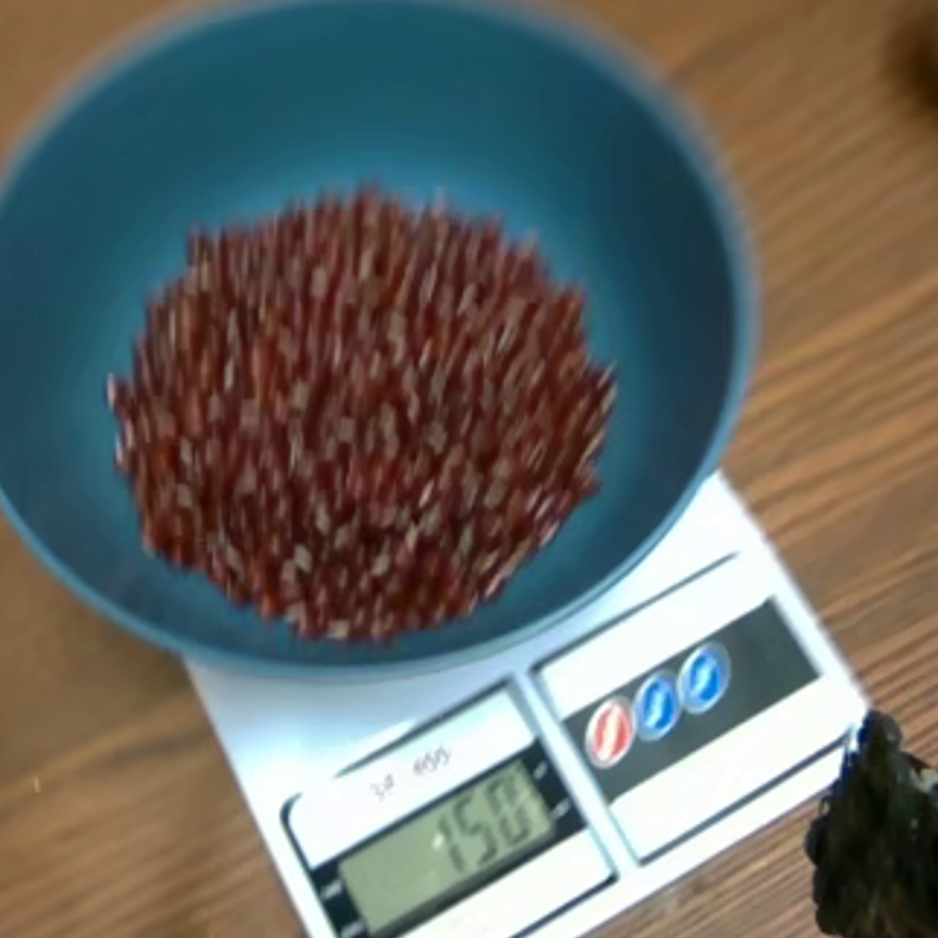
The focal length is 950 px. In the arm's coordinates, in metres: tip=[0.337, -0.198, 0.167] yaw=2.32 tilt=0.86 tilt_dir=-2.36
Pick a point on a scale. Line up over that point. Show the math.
Scale: pixel (487, 793)
Spot straight below the gripper: (417, 836)
Gap right in the image ≈ 0.018 m
Gap up in the image ≈ 0.011 m
Image right, in the arm's axes = (cos(yaw), sin(yaw)) = (cos(2.32), sin(2.32)) = (-0.681, 0.732)
Image up, in the arm's axes = (-sin(yaw), cos(yaw)) = (-0.732, -0.681)
Move = gap right * image right + gap up * image up = 0.018 * (-0.681, 0.732) + 0.011 * (-0.732, -0.681) = (-0.020, 0.006) m
New position = tip + move = (0.337, -0.198) + (-0.020, 0.006) = (0.317, -0.192) m
Length of the move = sqrt((-0.020)^2 + 0.006^2) = 0.021 m
Lined up already (within 0.02 m)? 0.021 >= 0.02, so no
